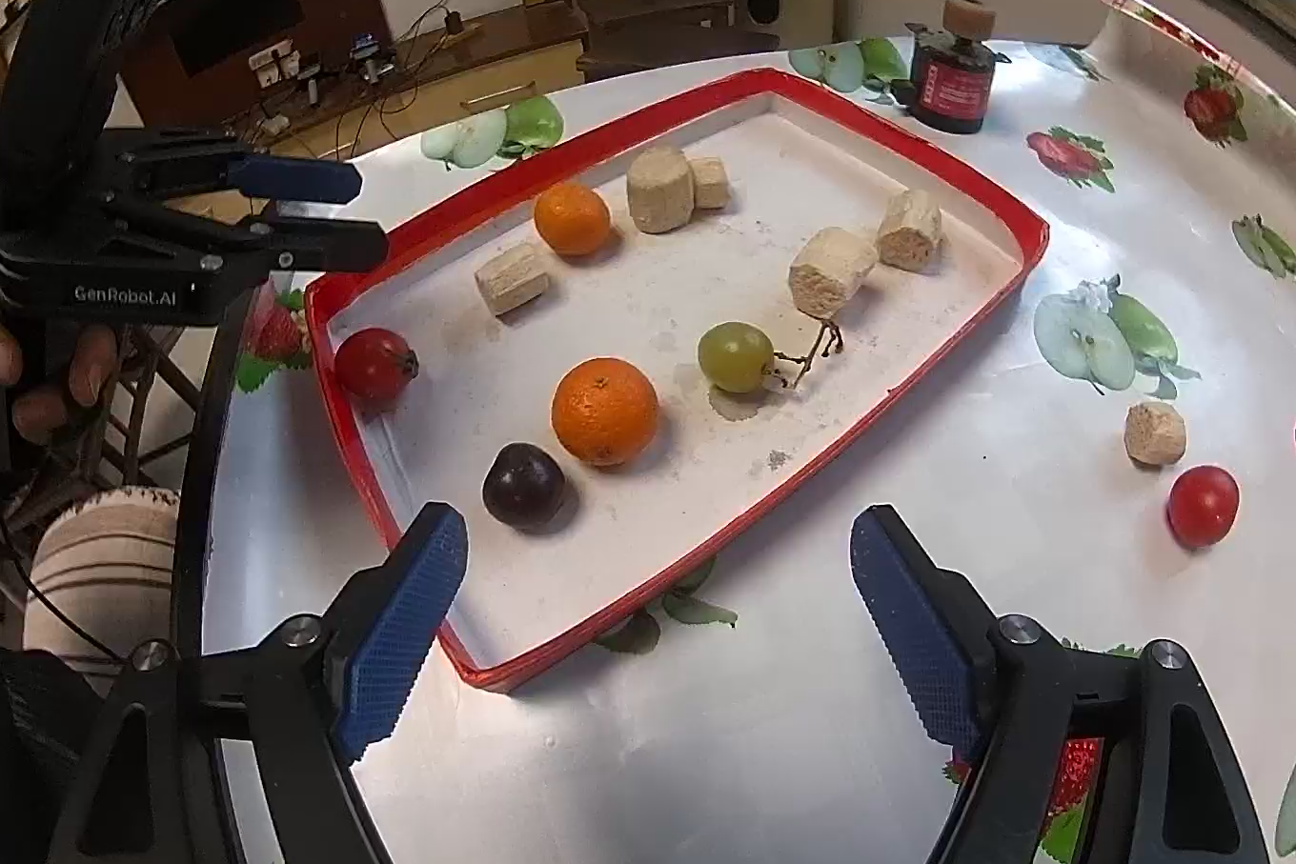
### With a horizontal ruler's zero at the left edge of the photo, which has the larger reading, the chunk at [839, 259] or the cherry tomato at [373, 366]?
the chunk

### If this photo were printed on thin paper, held up to a light and viewed from the back, on which side would the cherry tomato at [373, 366] be: left or right?
right

